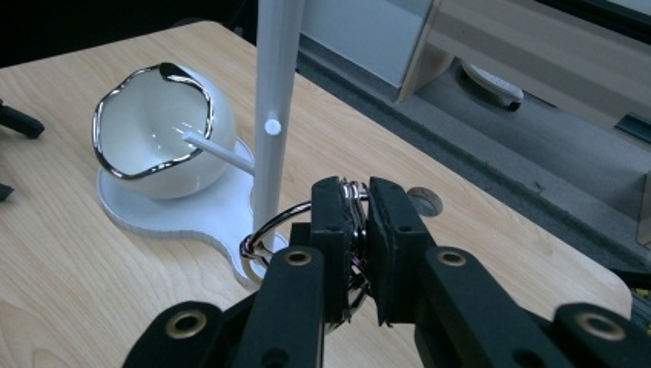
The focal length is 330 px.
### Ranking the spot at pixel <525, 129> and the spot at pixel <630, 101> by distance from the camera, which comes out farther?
The spot at pixel <525, 129> is more distant.

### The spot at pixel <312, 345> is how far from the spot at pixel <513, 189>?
approx 1.583 metres

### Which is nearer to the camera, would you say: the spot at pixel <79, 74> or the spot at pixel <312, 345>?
Closer: the spot at pixel <312, 345>

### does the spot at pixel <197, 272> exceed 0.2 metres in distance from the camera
yes

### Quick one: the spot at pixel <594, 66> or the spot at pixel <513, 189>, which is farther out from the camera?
the spot at pixel <513, 189>

